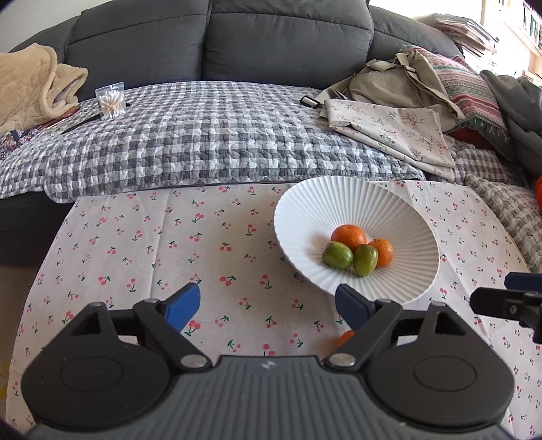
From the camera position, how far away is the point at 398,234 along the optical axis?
0.31 m

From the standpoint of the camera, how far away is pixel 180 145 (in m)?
0.38

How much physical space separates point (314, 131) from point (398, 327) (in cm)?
42.1

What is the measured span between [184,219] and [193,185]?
76mm

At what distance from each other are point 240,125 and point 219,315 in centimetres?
32.1

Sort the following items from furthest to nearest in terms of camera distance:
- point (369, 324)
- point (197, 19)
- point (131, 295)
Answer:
point (197, 19)
point (131, 295)
point (369, 324)

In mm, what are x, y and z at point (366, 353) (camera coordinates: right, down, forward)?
(27, 35, 60)

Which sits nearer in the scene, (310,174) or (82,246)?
(82,246)

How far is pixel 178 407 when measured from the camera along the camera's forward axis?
41mm

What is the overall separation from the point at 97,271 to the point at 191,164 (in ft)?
0.70

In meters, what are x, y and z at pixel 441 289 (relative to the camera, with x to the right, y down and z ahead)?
(0.230, 0.082, 0.270)

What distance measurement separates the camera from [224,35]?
657mm

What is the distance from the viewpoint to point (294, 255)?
0.26 m

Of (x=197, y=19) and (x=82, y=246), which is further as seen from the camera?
(x=197, y=19)

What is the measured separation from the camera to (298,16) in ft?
2.08

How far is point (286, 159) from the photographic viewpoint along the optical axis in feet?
1.31

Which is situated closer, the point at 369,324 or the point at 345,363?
the point at 345,363

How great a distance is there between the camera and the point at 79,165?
1.147 ft

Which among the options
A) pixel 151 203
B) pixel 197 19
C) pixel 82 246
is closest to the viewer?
pixel 82 246

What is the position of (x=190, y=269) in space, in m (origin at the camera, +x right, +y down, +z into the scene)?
(-0.089, 0.048, 0.278)

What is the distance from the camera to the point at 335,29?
649 millimetres

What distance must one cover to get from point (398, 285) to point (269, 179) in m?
0.25

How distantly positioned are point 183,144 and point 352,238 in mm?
296
